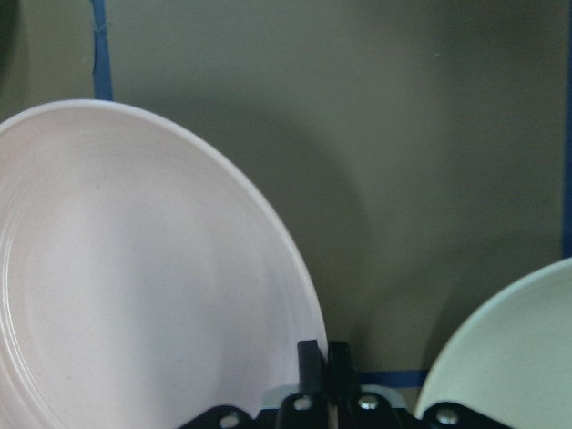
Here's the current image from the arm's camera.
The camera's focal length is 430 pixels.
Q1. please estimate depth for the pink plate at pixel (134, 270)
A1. 210 mm

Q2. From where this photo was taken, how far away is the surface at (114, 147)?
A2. 190 mm

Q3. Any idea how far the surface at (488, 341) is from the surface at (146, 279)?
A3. 173 mm

